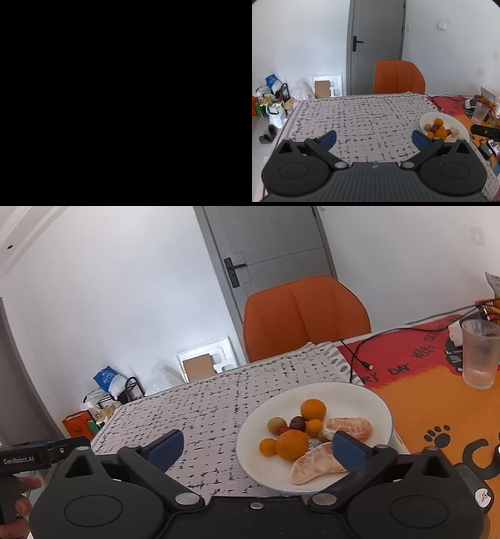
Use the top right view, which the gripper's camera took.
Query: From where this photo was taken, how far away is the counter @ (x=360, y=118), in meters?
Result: About 0.415 meters from the camera.
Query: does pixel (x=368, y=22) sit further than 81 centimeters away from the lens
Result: Yes
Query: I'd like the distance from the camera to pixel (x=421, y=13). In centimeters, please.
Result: About 108.8 centimeters from the camera.
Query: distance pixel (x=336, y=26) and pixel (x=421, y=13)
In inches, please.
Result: ~46.2 inches
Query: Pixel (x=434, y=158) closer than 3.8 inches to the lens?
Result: Yes
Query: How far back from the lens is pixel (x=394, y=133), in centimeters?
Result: 36.2 centimeters, roughly.
